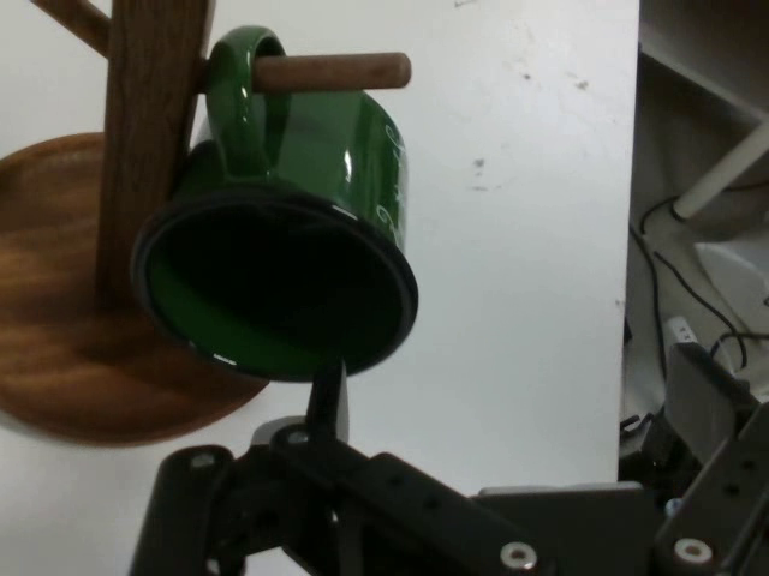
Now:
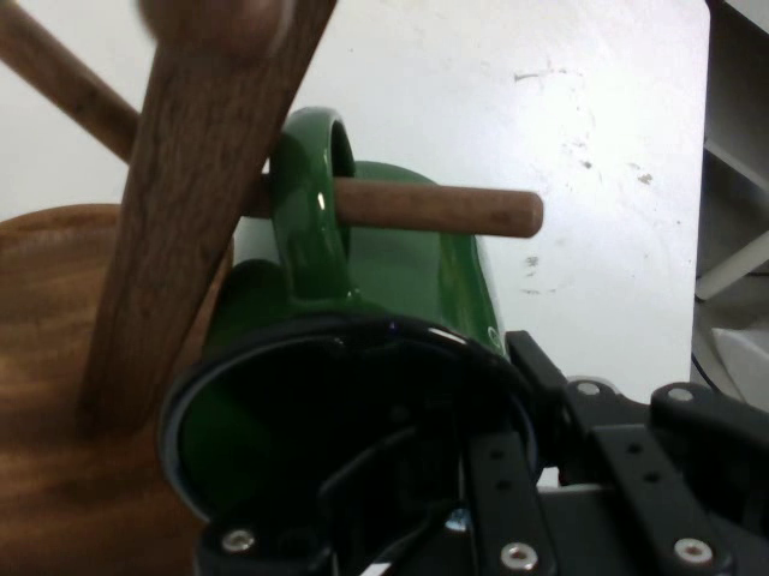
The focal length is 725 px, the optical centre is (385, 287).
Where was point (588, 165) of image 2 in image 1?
[527, 77]
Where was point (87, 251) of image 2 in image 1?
[88, 170]
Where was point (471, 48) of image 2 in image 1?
out of view
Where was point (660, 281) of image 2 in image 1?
[597, 173]
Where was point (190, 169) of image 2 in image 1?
[150, 52]
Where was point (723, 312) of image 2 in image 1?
[707, 229]
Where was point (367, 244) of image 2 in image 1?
[294, 110]
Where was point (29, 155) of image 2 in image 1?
[31, 97]
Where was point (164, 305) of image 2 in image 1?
[148, 177]
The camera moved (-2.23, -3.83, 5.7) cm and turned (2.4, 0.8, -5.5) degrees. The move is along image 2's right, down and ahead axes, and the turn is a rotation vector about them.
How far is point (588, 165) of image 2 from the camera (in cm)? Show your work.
Same point in image 1: (527, 77)
Lens distortion: small
Corrected for the turn = (527, 77) rotated by (-2.4, -0.8, 5.5) degrees = (533, 124)
Shift in x = 533 - 588 = -55 px
Pixels from centre = 533 - 385 = 148 px
Depth = (focal length · move right - pixels from centre · move ahead) / shift = (725 · (-2.23) - 148 · 5.7) / (-55) = (-1616.75 - 843.6) / (-55) = -2460.35 / (-55) = 44.7 cm
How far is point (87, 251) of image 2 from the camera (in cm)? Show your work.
Same point in image 1: (88, 170)
Lens distortion: small
Corrected for the turn = (88, 170) rotated by (-2.4, -0.8, 5.5) degrees = (89, 172)
Shift in y = 172 - 251 = -79 px
Pixels from centre = 172 - 287 = -115 px
Depth = (focal length · move down - pixels from centre · move ahead) / shift = (725 · (-3.83) - (-115) · 5.7) / (-79) = (-2776.75 - (-655.5)) / (-79) = -2121.25 / (-79) = 26.9 cm
